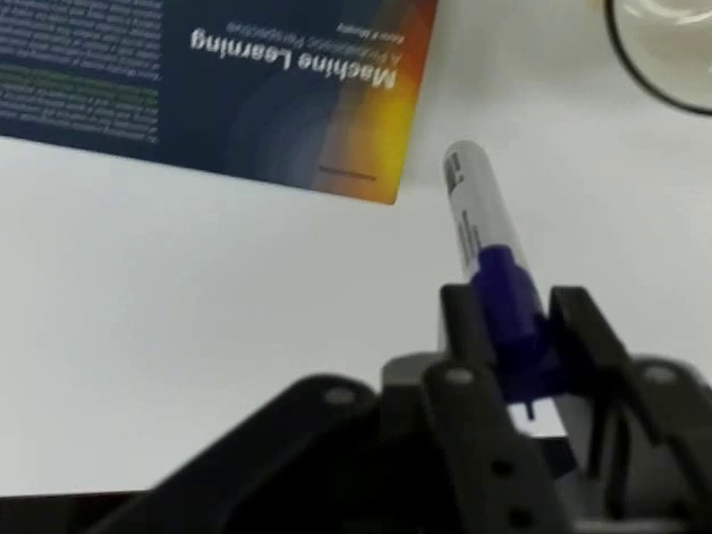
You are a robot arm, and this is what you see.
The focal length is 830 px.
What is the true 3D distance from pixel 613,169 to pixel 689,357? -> roughly 129 mm
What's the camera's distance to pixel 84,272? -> Somewhere near 440 mm.
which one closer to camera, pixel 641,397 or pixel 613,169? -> Should be pixel 641,397.
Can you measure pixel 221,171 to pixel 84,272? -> Around 123 mm, point to point.
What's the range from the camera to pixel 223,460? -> That's 106 mm.
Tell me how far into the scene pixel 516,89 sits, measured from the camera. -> I'd estimate 378 mm.
